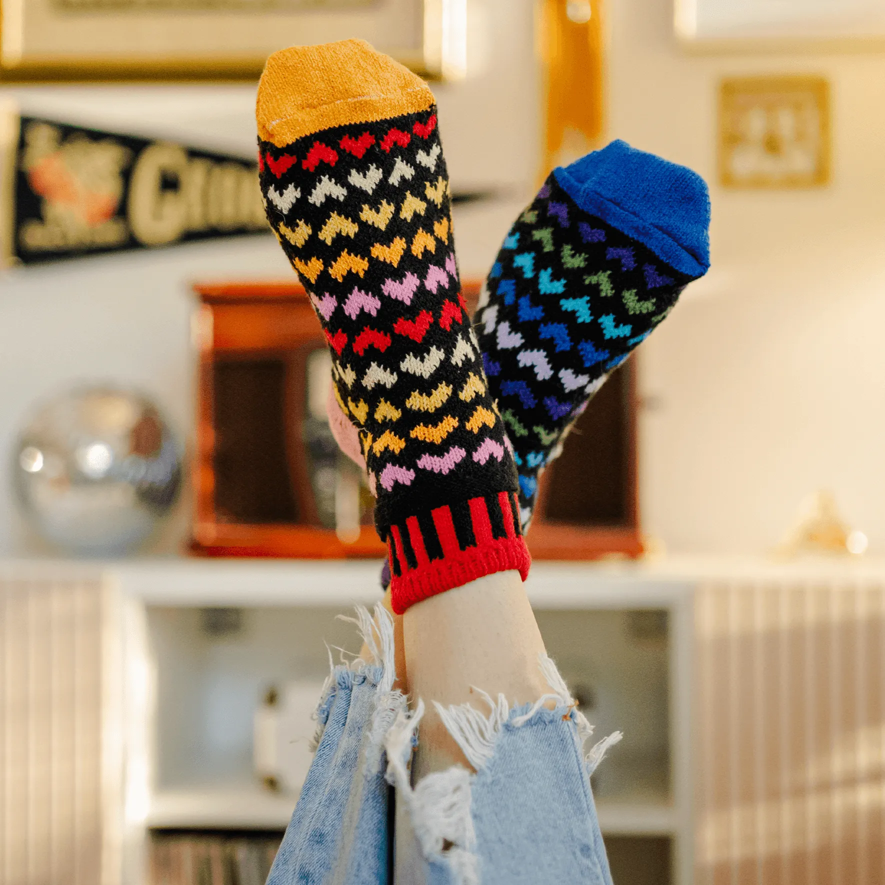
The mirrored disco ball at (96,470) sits 1.36 m from the camera.
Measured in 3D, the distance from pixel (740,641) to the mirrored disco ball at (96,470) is 0.67 m.
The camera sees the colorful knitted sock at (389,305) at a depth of 0.81 m.
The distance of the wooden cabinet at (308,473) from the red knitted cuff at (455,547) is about 0.63 m.
